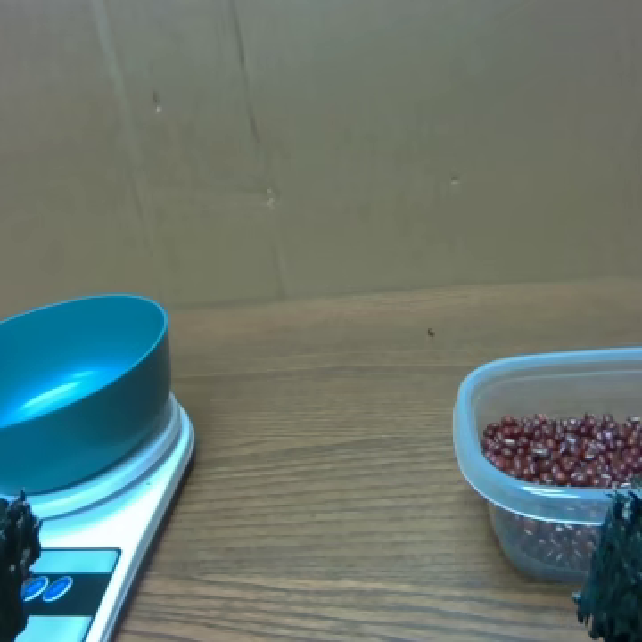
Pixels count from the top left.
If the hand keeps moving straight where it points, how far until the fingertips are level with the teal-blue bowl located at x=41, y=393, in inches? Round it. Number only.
12

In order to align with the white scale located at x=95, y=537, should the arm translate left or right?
left

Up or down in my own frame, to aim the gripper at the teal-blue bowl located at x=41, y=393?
down

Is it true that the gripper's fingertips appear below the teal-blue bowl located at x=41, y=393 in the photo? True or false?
True.

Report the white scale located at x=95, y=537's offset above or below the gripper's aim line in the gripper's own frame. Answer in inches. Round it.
7 down

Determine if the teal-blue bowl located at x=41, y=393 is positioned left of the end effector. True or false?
True.

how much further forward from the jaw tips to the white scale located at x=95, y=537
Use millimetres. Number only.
174

